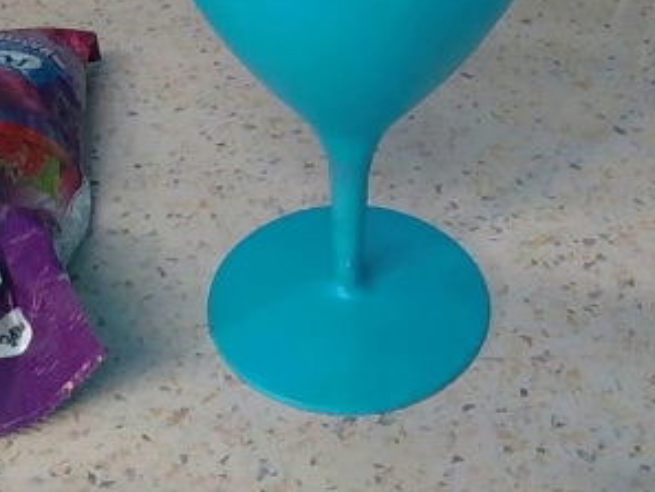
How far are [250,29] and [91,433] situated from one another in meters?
0.106

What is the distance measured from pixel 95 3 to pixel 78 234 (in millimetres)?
148

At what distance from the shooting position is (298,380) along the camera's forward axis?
0.693 ft

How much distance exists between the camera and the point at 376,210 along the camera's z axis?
256 millimetres

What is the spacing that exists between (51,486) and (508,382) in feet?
0.363

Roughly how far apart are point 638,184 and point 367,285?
0.324ft

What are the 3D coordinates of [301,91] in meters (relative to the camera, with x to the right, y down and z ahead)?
(-0.005, -0.028, 0.162)

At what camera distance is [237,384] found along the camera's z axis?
8.38 inches

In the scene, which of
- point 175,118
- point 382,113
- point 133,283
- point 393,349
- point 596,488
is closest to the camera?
point 382,113

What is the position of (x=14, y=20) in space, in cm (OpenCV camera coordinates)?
(-12.1, -8.7, 34.5)

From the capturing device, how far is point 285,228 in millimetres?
251

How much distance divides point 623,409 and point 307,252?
93mm

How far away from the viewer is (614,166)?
27.4 centimetres

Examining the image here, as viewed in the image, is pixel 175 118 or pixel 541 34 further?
pixel 541 34

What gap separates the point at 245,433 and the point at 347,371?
2.9cm

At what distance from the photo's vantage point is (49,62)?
272mm

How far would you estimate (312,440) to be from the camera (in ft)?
0.657

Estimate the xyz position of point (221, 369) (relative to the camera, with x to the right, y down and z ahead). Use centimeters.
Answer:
(-2.6, 3.1, 21.7)

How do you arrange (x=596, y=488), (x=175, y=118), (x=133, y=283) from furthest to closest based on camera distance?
(x=175, y=118) → (x=133, y=283) → (x=596, y=488)

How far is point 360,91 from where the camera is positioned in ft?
0.518

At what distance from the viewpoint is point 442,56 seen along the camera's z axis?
0.153 m

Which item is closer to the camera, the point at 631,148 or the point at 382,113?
the point at 382,113

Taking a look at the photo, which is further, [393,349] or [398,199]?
[398,199]
